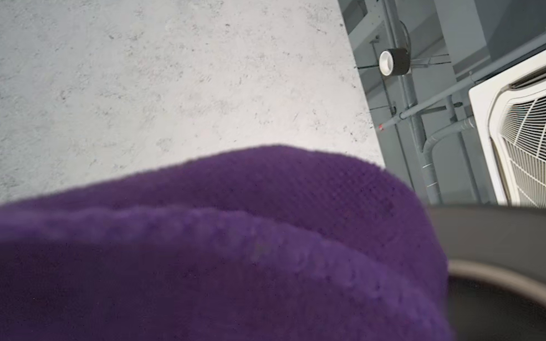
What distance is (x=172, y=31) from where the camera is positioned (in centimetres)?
72.2

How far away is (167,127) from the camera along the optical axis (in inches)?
27.83

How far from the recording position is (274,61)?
0.76m

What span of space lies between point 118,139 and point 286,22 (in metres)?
0.38

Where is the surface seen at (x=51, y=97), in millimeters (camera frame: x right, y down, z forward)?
(-344, -111, 678)

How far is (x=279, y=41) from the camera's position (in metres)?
0.76

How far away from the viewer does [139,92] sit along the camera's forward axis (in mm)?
703

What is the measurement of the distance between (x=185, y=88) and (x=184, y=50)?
0.07m

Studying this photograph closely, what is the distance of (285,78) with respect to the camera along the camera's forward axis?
0.76 meters

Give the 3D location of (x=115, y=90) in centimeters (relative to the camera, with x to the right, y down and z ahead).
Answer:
(-25.8, -12.8, 69.6)

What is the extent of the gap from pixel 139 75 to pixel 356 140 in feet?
1.39

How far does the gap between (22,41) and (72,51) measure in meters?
0.07

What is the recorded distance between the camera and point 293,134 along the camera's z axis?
0.75m

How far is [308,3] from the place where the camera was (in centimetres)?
78.0

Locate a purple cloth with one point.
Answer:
(146, 309)
